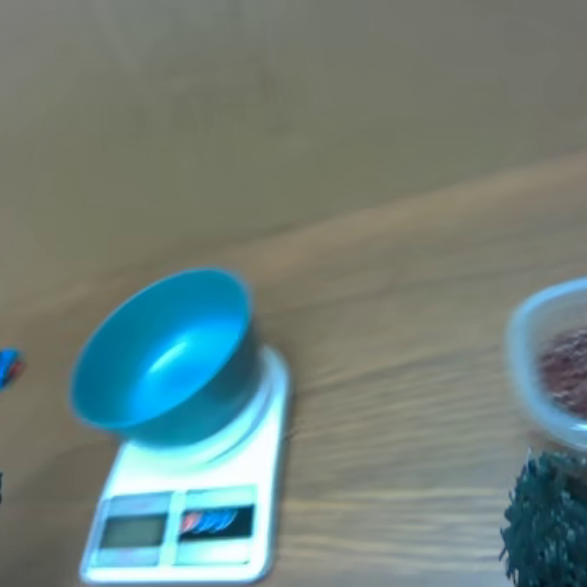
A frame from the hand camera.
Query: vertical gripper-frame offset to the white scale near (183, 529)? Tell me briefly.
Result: Approximately 253 mm down.
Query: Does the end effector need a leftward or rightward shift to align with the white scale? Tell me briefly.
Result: left
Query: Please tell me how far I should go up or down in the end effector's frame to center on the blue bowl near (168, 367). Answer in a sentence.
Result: It's 206 mm down.
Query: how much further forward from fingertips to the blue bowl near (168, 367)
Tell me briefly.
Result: Still 357 mm.
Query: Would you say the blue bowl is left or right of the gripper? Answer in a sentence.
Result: That's left.
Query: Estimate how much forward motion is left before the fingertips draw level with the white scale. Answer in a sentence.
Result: I'd say 211 mm.
